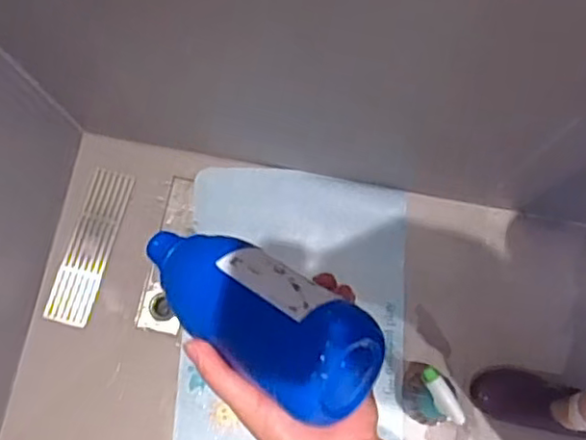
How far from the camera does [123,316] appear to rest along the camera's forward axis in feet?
3.980

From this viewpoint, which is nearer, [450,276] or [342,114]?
[342,114]

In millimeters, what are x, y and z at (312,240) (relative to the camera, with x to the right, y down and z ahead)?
(36, 38, 1182)

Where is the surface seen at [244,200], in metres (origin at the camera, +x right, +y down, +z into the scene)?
(-0.092, -0.037, 1.208)

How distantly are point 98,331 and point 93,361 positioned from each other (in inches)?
2.18

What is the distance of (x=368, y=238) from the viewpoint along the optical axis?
1.175 m

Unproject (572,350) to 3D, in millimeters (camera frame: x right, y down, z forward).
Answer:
(513, 240, 1134)

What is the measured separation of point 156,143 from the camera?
1.243 metres

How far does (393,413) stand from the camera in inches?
43.44

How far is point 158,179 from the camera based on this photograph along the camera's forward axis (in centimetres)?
124.1

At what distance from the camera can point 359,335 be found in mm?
346

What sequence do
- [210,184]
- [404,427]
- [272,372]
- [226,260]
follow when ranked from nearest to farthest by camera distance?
[272,372], [226,260], [404,427], [210,184]

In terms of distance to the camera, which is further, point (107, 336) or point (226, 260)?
point (107, 336)

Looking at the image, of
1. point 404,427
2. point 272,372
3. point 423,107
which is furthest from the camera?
point 404,427

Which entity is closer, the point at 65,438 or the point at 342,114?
the point at 342,114

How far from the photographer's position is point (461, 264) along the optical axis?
1.175m

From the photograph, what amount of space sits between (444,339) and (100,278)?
25.92 inches

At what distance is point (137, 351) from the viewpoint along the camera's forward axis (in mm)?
1209

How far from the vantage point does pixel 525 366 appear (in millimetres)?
1129

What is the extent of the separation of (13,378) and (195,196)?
0.450m

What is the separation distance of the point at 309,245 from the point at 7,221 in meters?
0.515

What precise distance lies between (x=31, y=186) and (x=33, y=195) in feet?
0.063

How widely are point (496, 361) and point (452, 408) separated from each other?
11.04 inches
